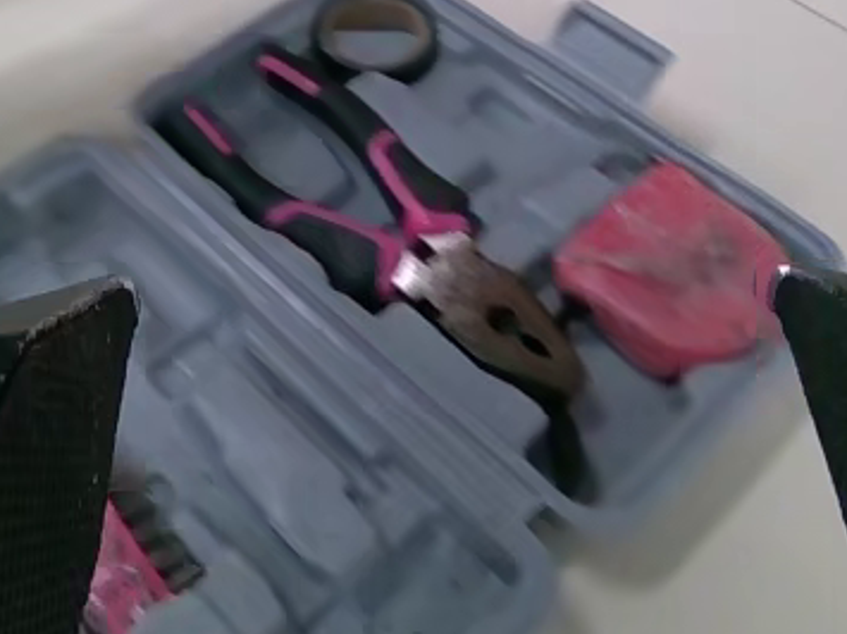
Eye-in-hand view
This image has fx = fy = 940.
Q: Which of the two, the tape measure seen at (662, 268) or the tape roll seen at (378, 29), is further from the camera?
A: tape roll
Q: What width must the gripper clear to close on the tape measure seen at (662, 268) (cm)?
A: 5.9
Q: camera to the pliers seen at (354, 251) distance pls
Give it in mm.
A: 273
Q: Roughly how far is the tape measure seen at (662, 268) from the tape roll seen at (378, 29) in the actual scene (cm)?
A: 14.1
